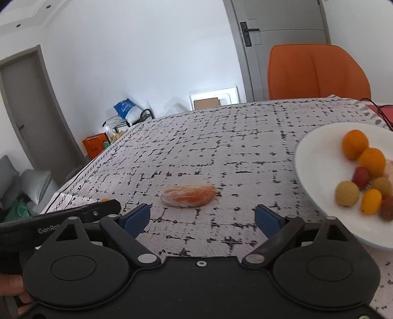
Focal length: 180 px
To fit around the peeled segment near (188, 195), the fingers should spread 26 millimeters.
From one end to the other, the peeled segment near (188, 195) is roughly 66 millimeters.
